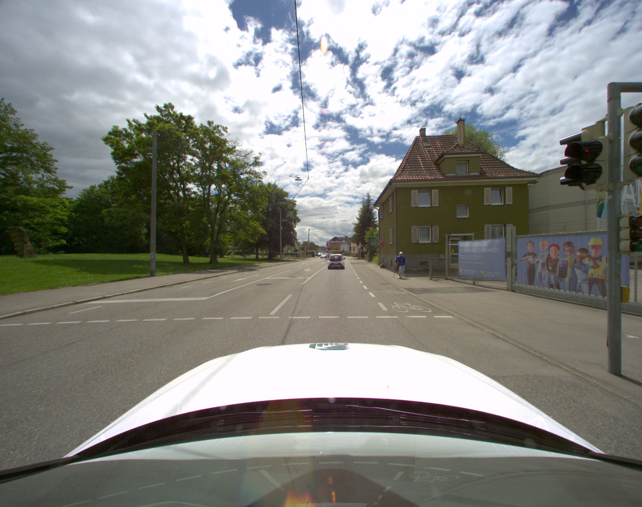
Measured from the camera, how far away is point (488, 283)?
1013cm

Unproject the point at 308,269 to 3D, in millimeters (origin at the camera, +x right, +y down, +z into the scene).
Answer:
(-1647, 1673, 23691)

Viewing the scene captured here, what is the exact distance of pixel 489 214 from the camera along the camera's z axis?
59.4 feet

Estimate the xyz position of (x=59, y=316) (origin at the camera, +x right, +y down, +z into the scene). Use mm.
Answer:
(-7258, 1736, 6549)

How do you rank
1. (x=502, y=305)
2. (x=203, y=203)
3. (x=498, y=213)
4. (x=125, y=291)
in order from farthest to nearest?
1. (x=203, y=203)
2. (x=498, y=213)
3. (x=125, y=291)
4. (x=502, y=305)

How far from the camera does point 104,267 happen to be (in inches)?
753

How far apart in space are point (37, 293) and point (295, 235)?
42.3 metres

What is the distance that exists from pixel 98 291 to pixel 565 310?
16.5m

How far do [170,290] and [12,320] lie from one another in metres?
5.17

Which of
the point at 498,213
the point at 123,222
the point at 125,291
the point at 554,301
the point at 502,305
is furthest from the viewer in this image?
the point at 123,222

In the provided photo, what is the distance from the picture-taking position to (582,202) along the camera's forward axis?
24480mm

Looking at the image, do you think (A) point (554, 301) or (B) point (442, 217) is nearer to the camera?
(A) point (554, 301)

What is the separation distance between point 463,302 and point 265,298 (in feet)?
20.6

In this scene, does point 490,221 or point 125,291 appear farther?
point 490,221

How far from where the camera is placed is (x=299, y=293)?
30.2ft

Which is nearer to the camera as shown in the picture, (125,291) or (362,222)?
(125,291)

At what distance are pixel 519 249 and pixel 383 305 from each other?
5845 millimetres

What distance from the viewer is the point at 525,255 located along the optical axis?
27.8 feet

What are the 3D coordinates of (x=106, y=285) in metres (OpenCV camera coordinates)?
(-11.14, 1.68, 12.24)

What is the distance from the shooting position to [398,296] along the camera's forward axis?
847 cm

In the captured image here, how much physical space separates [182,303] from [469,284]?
38.2 feet

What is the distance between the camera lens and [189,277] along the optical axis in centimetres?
1658

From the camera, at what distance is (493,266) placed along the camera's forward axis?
32.0 ft
